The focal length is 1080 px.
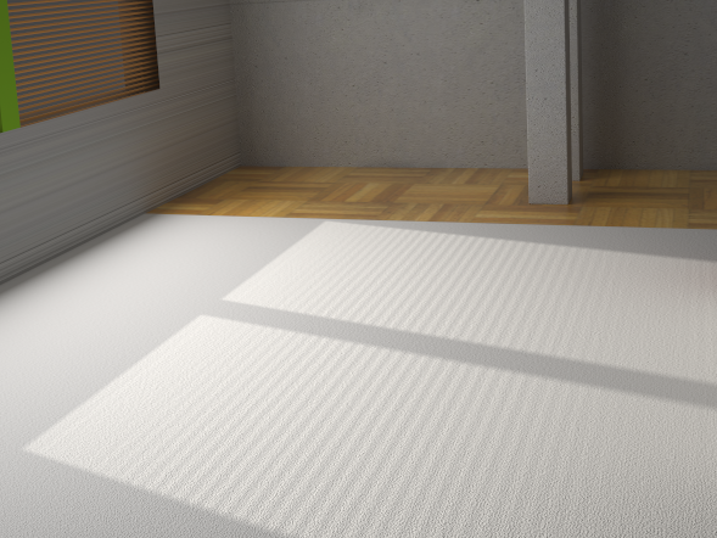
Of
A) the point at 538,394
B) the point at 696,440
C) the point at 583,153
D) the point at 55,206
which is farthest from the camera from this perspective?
the point at 583,153

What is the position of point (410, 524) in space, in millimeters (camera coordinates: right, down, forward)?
(119, 595, 2636)

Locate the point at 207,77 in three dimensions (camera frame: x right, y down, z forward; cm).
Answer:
(-95, -120, 664)

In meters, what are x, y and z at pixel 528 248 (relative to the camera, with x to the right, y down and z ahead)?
(0.76, -0.10, 4.91)

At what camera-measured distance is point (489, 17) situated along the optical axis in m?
6.47

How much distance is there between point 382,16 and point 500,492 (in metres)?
4.42

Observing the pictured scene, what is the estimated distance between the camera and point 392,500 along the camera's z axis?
2.75m

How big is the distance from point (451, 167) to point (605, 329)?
10.0 ft

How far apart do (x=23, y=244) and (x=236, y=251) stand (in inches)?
38.9

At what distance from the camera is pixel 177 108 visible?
20.5ft

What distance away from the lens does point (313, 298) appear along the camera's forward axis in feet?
14.2

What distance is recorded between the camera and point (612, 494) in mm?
2747

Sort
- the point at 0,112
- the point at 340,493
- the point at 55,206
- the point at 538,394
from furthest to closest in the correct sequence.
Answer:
the point at 55,206, the point at 0,112, the point at 538,394, the point at 340,493

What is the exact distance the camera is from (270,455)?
3.00 m

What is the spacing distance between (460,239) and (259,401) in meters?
2.00

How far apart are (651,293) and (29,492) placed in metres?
2.46

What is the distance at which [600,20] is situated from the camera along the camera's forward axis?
20.6 feet

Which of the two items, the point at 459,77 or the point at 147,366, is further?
the point at 459,77

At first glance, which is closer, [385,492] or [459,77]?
[385,492]

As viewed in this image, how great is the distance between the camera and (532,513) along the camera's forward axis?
8.77 feet

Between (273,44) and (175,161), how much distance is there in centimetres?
116

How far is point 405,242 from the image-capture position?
16.7 ft

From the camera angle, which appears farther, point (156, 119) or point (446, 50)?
point (446, 50)
